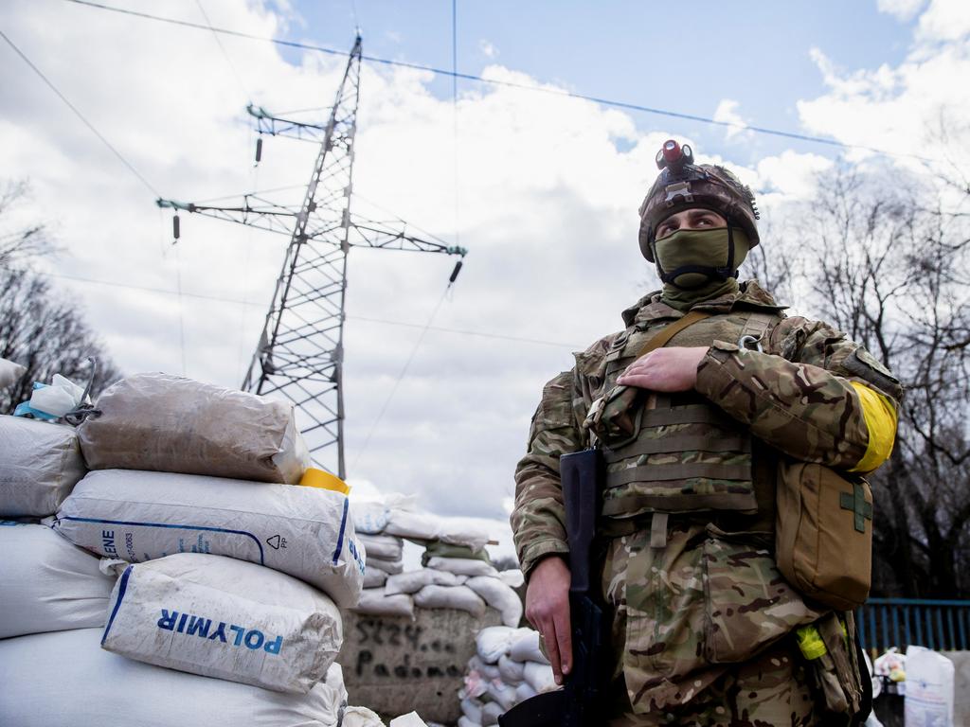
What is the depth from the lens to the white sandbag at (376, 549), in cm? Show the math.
Opposite edges: (356, 537), (402, 543)
Physical size across the line of sight: about 33.1 cm
Apparent size = sqrt((402 - 356)^2 + (543 - 537)^2) = 46 px
Focal length: about 700 px
Depth = focal length * physical size / apparent size = 700 * 33.1 / 46 = 503.7 cm
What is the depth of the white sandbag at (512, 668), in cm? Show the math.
Opposite edges: (505, 654), (506, 682)
Physical size across the line of sight: about 18.1 cm
Apparent size = sqrt((506 - 505)^2 + (682 - 654)^2) = 28 px
Depth = focal length * physical size / apparent size = 700 * 18.1 / 28 = 452.5 cm
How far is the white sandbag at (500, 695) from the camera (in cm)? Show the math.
Opposite edges: (501, 680), (501, 712)
Physical size across the line of sight: about 20.5 cm
Apparent size = 712 - 680 = 32 px
Depth = focal length * physical size / apparent size = 700 * 20.5 / 32 = 448.4 cm
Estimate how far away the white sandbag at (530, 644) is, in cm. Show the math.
Opposite edges: (508, 655), (544, 655)
Physical size across the line of sight: about 22.6 cm
Apparent size = 544 - 508 = 36 px
Depth = focal length * physical size / apparent size = 700 * 22.6 / 36 = 439.4 cm
